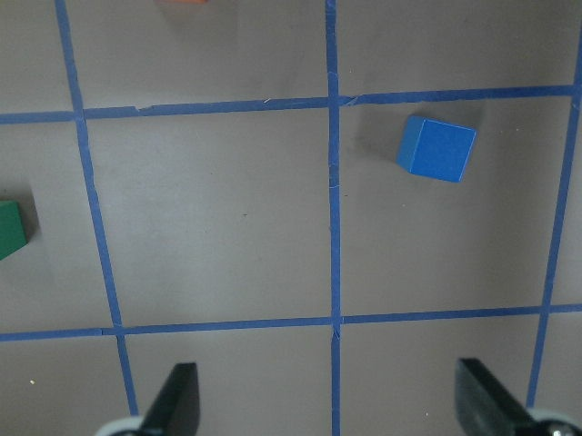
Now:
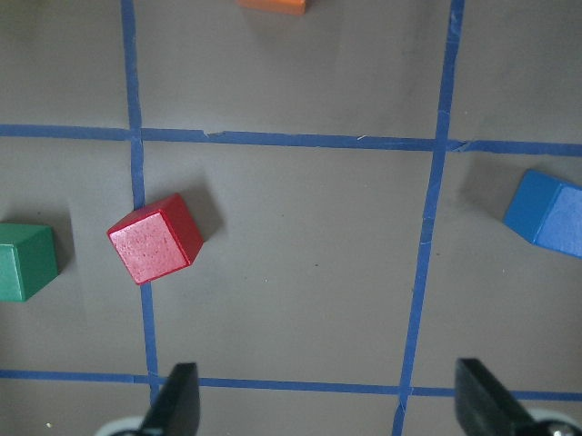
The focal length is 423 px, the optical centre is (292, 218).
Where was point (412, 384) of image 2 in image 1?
[342, 314]
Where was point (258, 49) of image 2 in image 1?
[172, 34]
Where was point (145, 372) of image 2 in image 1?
[111, 325]
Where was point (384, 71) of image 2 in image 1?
[277, 43]
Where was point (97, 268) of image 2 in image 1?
[59, 234]
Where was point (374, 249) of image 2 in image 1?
[292, 196]
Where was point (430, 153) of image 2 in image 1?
[326, 109]
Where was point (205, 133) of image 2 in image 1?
[137, 109]
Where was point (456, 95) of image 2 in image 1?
[339, 58]
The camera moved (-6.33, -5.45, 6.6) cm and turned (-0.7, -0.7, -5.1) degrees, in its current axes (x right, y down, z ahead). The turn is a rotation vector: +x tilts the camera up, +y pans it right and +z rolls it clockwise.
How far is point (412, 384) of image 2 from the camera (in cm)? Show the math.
Match in image 1: (342, 314)
Lens distortion: small
Without the rotation = (342, 314) rotated by (0.7, 0.7, 5.1) degrees = (339, 313)
Disparity in x = 339 - 412 = -73 px
Pixels from centre = 339 - 292 = 47 px
Depth = (focal length * move right - pixels from centre * move ahead) / disparity = (423 * (-6.33) - 47 * 6.6) / (-73) = (-2677.59 - 310.2) / (-73) = -2987.79 / (-73) = 40.9 cm
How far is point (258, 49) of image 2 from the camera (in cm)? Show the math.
Match in image 1: (172, 34)
Lens distortion: small
Without the rotation = (172, 34) rotated by (0.7, 0.7, 5.1) degrees = (194, 19)
Disparity in x = 194 - 258 = -64 px
Pixels from centre = 194 - 292 = -98 px
Depth = (focal length * move right - pixels from centre * move ahead) / disparity = (423 * (-6.33) - (-98) * 6.6) / (-64) = (-2677.59 - (-646.8)) / (-64) = -2030.79 / (-64) = 31.7 cm
